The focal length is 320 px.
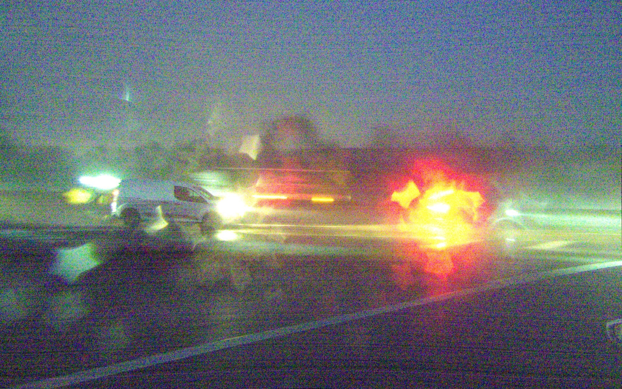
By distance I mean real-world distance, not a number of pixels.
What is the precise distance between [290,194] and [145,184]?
55.2 ft

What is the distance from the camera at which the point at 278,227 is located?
12.6 meters

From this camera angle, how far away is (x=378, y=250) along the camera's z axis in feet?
24.4

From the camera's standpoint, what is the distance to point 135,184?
487 inches

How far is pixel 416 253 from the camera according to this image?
729 centimetres

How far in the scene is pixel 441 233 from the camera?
12130 mm

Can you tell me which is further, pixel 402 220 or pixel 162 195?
pixel 402 220

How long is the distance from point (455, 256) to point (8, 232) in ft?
32.6

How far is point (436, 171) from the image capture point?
186ft

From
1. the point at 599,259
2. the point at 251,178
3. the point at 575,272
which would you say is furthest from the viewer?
the point at 251,178

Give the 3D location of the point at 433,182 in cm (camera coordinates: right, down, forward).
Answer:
(2136, -245, 5652)

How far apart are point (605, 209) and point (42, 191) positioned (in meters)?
46.7

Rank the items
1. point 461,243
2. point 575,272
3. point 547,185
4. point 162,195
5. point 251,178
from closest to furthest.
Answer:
point 575,272 → point 461,243 → point 162,195 → point 251,178 → point 547,185

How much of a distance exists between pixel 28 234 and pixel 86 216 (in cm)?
565

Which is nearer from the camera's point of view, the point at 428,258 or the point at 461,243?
the point at 428,258

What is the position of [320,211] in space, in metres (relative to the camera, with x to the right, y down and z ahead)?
(0.54, 1.05, 24.19)

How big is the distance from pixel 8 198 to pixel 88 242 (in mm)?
23467

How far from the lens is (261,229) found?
461 inches

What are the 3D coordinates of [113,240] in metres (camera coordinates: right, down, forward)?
(-4.45, 0.94, 7.11)

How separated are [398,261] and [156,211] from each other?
9.49 m

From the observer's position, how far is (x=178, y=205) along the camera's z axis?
12359 millimetres

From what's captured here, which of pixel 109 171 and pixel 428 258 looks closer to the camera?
pixel 428 258

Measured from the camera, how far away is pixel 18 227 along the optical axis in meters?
6.84
